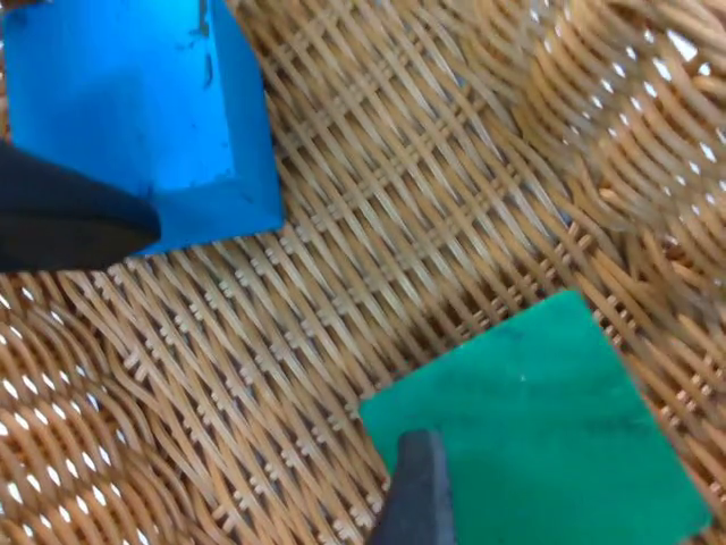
### So how far away from us is the surface at (72,274) in this picture?
A. 5 centimeters
B. 8 centimeters
C. 13 centimeters
D. 20 centimeters
D. 20 centimeters

### how far away is the surface at (530,158) from the camera in this shot
A. 4 centimeters
B. 2 centimeters
C. 9 centimeters
D. 19 centimeters
D. 19 centimeters

### Give the 3D distance separating the surface at (687,210) and the surface at (675,17).
A. 1 centimeter
B. 4 centimeters
C. 3 centimeters
B. 4 centimeters

### In this image, which is closer: the surface at (470,296) or the surface at (687,210)?
A. the surface at (470,296)
B. the surface at (687,210)
B. the surface at (687,210)

### Length of the straight line joining the surface at (352,69) and the surface at (530,158)? Roughly is fine.
6 centimeters

### How far is the surface at (470,296) located from the surface at (72,274)?
A. 5 centimeters
B. 11 centimeters
B. 11 centimeters

### Which one is closer up, the surface at (140,114) or the surface at (352,69)?
A. the surface at (352,69)
B. the surface at (140,114)
B. the surface at (140,114)

